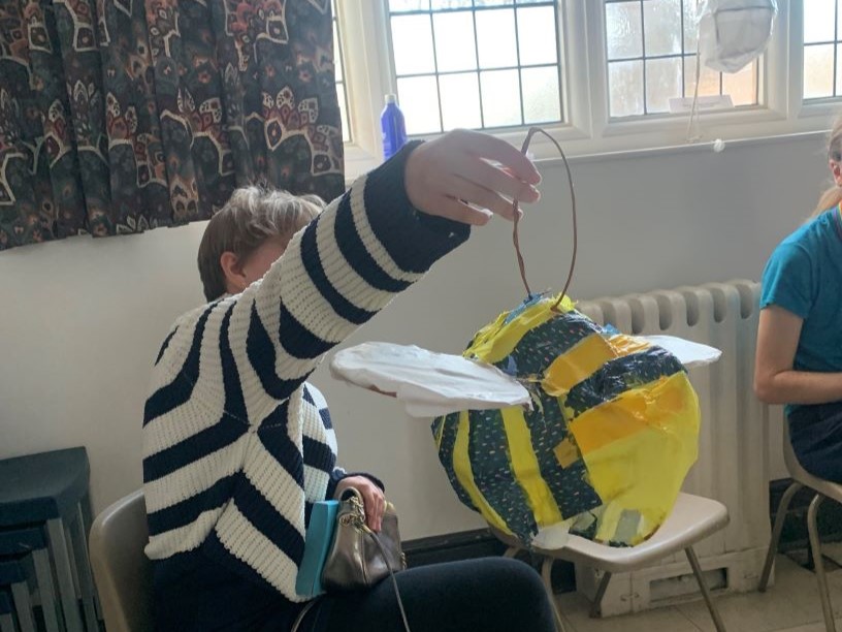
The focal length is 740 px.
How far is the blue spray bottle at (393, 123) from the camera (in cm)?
185.5
